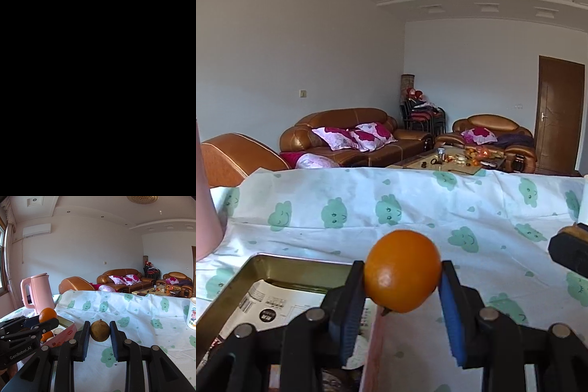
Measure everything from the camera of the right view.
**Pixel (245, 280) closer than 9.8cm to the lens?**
no

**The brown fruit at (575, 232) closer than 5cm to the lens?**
no

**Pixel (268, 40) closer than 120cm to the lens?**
no

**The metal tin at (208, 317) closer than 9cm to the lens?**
no

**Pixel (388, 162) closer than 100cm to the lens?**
no

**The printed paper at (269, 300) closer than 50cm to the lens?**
yes

